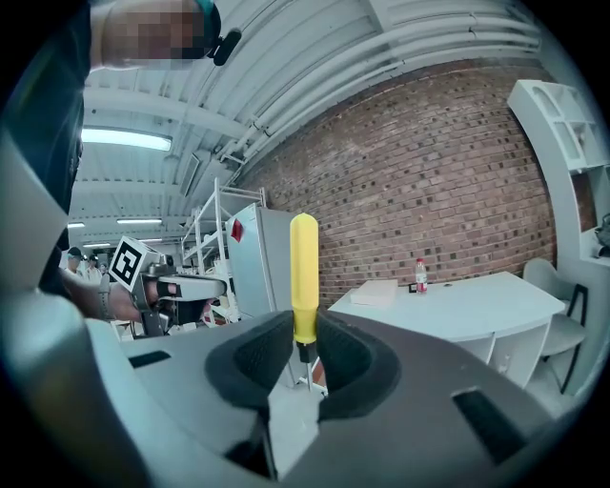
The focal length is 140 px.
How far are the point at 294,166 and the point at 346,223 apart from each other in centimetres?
88.1

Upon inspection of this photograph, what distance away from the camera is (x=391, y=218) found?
38.39 inches

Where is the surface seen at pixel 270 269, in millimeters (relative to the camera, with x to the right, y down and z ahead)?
(-240, 201, 982)

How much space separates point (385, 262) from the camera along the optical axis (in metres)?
1.015

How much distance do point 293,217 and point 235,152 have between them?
1.344 m

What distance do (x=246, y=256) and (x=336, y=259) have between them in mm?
767

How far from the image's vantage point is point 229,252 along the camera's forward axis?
1209mm

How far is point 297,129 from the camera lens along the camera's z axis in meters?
1.453

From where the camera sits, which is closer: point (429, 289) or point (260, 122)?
point (429, 289)

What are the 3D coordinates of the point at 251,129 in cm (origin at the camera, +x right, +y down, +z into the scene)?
(-57.6, -121.0, 127.4)

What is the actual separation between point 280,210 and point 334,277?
0.968m

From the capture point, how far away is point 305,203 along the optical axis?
4.730ft

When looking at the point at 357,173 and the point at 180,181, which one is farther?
the point at 180,181

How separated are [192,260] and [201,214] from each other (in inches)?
75.47

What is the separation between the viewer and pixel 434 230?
0.794 m

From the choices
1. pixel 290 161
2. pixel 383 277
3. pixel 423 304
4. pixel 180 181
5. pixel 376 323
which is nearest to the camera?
pixel 376 323

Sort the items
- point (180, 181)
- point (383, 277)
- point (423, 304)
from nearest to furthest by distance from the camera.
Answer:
point (423, 304) < point (383, 277) < point (180, 181)

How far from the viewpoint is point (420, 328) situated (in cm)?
45.6

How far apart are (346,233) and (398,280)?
1.864 feet

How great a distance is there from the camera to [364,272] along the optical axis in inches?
43.95

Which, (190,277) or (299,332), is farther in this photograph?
(190,277)

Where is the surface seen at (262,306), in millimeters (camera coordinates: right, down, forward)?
(-304, 479, 971)

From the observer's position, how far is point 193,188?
7.171 feet
